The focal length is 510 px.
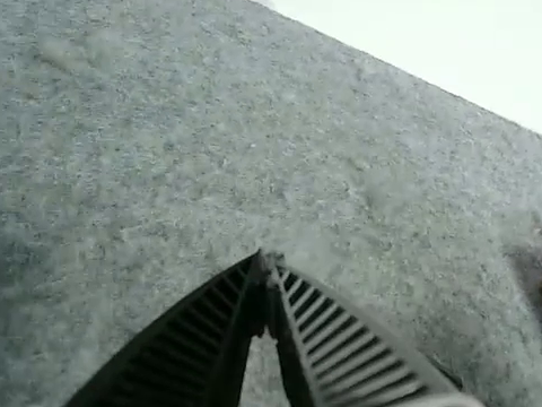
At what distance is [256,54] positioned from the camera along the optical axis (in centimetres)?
37.0

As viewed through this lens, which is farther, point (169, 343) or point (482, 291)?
point (482, 291)

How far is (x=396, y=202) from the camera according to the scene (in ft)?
1.074

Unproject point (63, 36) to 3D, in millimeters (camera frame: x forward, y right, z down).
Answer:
(296, -118, -95)

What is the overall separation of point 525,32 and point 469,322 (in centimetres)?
28.1

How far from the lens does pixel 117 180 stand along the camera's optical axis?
9.69 inches

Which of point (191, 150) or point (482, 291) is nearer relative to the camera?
point (191, 150)

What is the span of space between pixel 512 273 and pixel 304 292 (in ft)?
0.887

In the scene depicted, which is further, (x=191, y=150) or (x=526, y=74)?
(x=526, y=74)

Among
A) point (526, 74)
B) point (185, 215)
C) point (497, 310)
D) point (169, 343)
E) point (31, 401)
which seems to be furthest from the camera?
point (526, 74)

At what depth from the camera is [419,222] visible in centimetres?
32.5

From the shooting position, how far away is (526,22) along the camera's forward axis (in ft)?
1.385

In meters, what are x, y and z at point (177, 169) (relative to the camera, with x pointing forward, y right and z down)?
(0.267, -0.048, -0.018)

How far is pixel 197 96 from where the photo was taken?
312 mm

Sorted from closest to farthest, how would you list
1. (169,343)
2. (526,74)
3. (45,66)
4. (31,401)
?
(169,343)
(31,401)
(45,66)
(526,74)

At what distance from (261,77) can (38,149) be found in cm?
16.6

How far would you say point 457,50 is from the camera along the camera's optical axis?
443 mm

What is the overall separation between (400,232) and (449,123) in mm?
167

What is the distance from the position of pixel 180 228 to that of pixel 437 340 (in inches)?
5.71

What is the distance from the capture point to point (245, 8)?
1.333 feet

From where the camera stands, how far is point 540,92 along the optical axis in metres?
0.469

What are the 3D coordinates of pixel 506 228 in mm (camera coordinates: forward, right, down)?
(363, 171, 18)
